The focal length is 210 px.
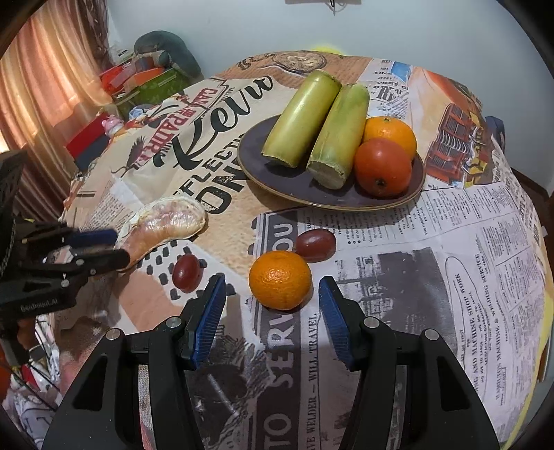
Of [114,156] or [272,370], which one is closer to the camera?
[272,370]

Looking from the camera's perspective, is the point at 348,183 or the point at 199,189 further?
the point at 199,189

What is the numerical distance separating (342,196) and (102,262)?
0.660 ft

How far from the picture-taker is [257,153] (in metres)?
0.206

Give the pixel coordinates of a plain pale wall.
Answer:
(242, 28)

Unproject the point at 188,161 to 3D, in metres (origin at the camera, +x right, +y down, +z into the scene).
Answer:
(-0.104, -0.086, 0.247)

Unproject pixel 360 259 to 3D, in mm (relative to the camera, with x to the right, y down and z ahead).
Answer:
(64, 21, 142)

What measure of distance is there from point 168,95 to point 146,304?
151.4 centimetres

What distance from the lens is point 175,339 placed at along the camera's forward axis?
6.3 centimetres

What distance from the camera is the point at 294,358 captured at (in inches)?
4.24

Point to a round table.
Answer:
(467, 249)

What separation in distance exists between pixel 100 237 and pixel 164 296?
3.84 inches

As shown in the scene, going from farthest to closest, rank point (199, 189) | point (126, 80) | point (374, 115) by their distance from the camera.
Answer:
point (126, 80)
point (374, 115)
point (199, 189)

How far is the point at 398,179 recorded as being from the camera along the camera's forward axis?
0.135 m

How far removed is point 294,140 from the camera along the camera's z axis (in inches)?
6.72

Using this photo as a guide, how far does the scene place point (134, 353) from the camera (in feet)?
0.179

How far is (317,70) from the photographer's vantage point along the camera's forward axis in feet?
0.539

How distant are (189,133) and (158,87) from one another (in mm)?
1268

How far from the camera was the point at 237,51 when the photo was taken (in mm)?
1001
